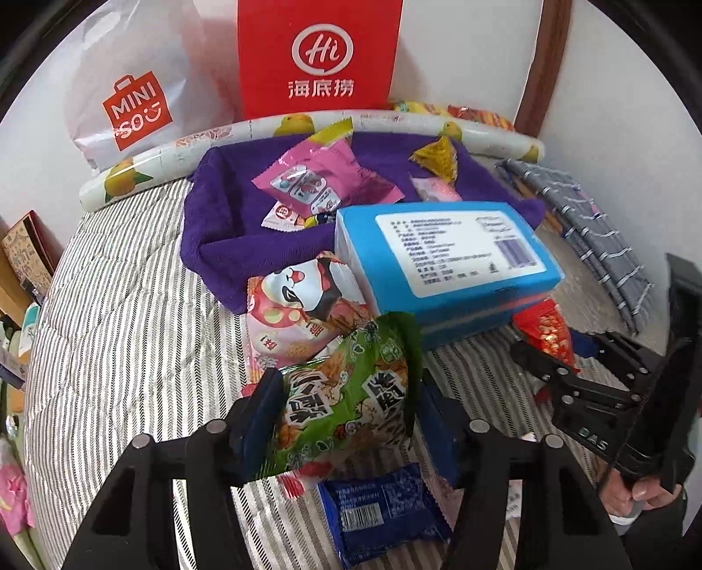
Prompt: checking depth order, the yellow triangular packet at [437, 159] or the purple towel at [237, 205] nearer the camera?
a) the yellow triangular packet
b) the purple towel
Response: b) the purple towel

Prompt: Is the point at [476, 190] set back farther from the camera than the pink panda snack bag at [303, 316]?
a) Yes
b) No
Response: a) Yes

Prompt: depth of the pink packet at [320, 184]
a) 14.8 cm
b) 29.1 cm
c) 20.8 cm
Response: c) 20.8 cm

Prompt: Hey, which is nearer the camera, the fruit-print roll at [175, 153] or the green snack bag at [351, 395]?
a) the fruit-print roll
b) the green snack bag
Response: b) the green snack bag

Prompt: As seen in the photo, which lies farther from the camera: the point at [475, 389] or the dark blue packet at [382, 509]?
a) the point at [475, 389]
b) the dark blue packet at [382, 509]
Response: a) the point at [475, 389]

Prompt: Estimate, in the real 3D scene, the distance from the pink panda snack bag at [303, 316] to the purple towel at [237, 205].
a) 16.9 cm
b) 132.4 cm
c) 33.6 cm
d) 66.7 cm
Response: a) 16.9 cm

